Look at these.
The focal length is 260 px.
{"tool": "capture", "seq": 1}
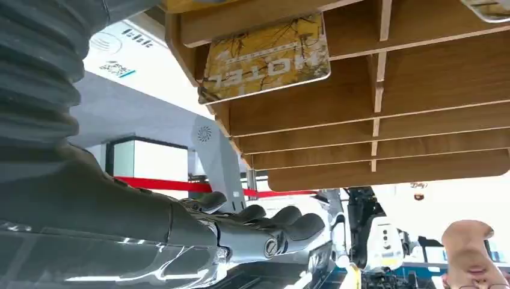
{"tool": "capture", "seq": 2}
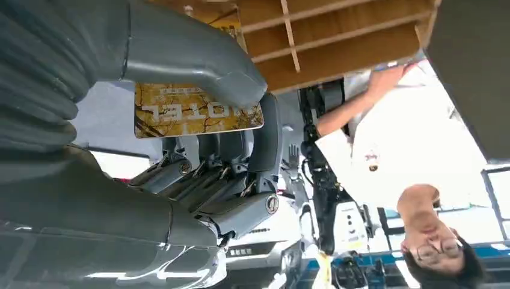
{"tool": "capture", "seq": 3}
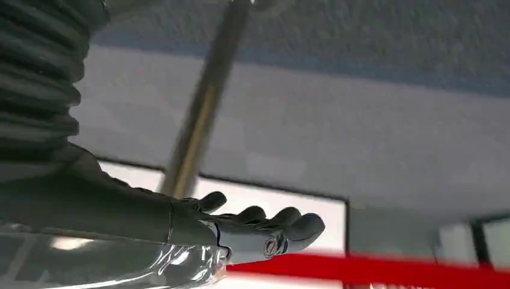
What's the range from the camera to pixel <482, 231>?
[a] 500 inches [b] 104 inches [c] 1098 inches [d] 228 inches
b
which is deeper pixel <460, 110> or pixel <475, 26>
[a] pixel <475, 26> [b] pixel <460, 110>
b
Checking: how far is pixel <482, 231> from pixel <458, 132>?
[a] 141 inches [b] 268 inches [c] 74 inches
c
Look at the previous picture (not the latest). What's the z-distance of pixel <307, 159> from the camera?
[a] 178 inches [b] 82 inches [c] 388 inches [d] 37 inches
b
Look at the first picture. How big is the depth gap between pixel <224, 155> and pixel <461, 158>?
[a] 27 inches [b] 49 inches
b
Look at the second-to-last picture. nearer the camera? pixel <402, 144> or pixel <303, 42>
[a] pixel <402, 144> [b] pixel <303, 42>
b
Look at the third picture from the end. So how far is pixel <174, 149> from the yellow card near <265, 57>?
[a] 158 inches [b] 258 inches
a
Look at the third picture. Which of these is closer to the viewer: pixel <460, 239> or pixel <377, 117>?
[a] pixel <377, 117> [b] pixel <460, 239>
a
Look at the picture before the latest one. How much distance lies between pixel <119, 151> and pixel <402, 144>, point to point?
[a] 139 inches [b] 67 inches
a
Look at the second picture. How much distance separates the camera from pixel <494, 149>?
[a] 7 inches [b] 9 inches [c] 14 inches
a
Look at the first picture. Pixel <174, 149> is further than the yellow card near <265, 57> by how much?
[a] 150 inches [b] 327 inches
a
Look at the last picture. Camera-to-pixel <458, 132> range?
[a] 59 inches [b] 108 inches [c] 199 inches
a
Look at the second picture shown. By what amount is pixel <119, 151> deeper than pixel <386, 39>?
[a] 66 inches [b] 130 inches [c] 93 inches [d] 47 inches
b
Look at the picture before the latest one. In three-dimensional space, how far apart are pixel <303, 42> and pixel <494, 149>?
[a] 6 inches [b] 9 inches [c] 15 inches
a
